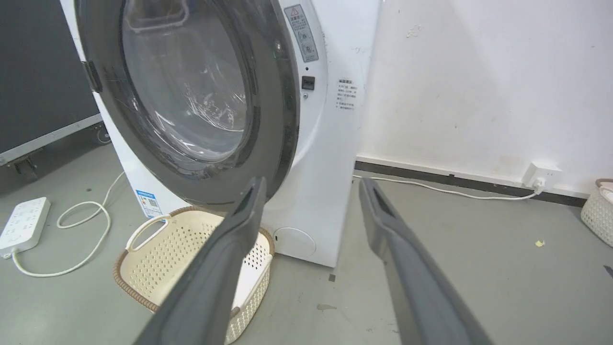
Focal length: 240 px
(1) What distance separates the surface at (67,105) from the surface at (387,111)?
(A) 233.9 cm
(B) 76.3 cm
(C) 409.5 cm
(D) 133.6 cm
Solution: D
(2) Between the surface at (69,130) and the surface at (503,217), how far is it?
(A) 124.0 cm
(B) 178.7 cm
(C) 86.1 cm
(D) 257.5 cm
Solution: B
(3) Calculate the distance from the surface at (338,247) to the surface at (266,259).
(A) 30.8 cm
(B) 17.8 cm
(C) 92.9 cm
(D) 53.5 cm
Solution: B
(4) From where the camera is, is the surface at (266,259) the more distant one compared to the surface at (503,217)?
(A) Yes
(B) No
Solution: B
